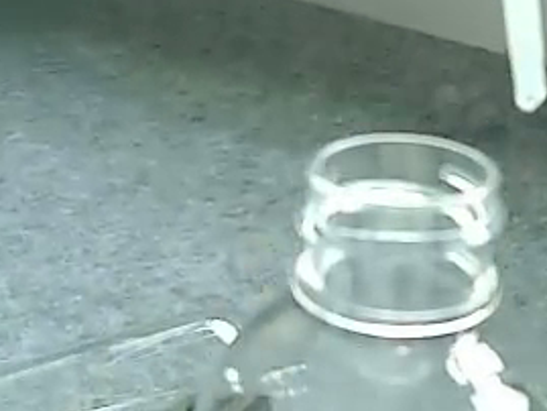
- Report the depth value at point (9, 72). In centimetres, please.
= 53.7
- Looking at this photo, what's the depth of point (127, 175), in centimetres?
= 43.1
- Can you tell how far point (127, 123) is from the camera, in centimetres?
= 47.6
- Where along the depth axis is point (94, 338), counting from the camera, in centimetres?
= 33.6
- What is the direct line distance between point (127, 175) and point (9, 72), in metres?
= 0.144
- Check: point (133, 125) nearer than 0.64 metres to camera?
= yes
